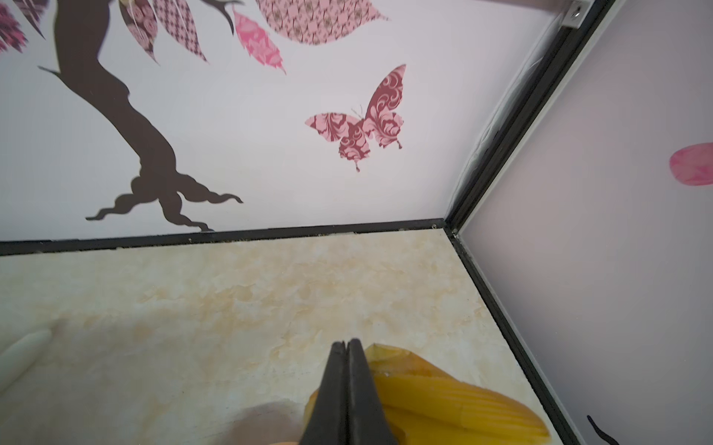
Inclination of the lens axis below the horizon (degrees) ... 46
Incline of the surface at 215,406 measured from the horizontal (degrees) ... 0
